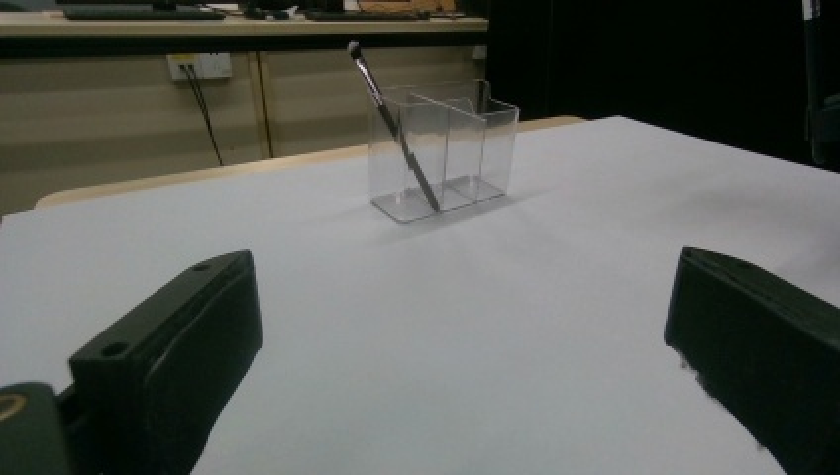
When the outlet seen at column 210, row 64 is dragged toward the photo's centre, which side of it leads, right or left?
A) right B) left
A)
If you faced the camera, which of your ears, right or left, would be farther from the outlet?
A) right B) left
B)
